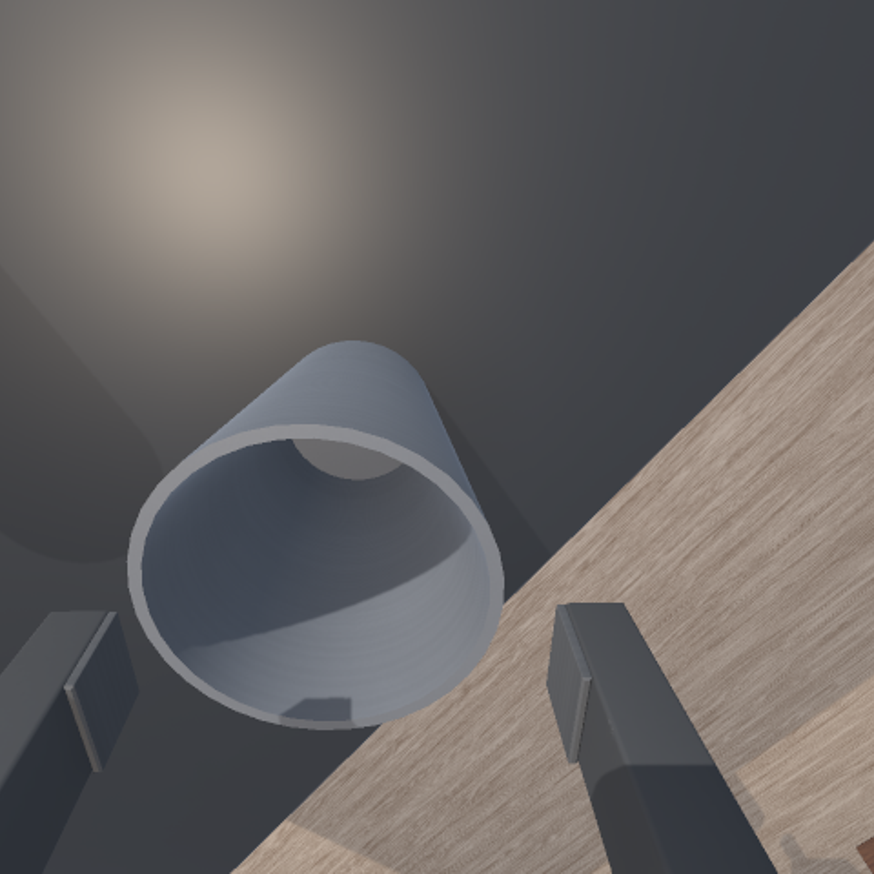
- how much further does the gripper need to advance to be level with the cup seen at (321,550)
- 86 millimetres from the fingertips.
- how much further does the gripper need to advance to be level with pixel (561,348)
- 131 millimetres from the fingertips.
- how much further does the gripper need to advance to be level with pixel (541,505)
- 129 millimetres from the fingertips.
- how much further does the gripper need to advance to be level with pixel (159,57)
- 137 millimetres from the fingertips.
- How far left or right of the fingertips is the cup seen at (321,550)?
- Best guess: 15 millimetres left.
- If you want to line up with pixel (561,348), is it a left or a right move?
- Pixel (561,348)? right.
